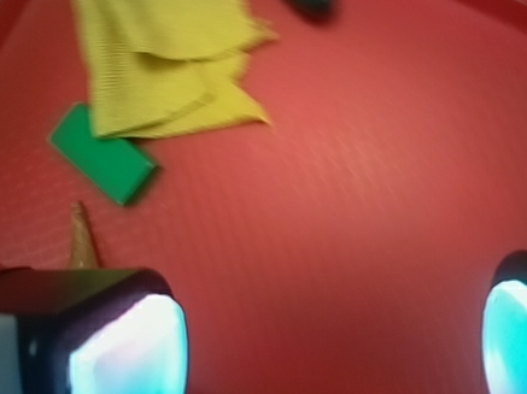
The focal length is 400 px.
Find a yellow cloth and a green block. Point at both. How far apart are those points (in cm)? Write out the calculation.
Yellow cloth: pixel (160, 41), depth ~ 23.2 cm
Green block: pixel (104, 153), depth ~ 22.3 cm
Difference across the image ~ 7.2 cm
Depth difference = 23.2 - 22.3 = 0.9 cm
Total distance = sqrt(difference across the image**2 + depth difference**2) = sqrt(7.2**2 + 0.9**2) = 7.3 cm
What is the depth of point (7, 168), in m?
0.234
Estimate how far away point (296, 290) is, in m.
0.215
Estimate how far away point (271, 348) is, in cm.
21.0
